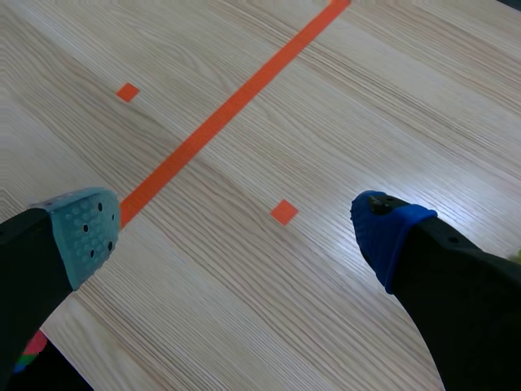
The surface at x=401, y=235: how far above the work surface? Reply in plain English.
It's 0.199 m up.
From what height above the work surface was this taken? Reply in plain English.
The camera is at 0.288 m.
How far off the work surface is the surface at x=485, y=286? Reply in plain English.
Its height is 0.221 m.
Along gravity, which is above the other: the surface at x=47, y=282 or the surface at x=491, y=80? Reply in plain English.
It's the surface at x=47, y=282.
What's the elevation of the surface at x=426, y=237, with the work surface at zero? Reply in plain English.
It's 0.207 m up.
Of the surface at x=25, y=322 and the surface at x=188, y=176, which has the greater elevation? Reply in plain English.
It's the surface at x=25, y=322.
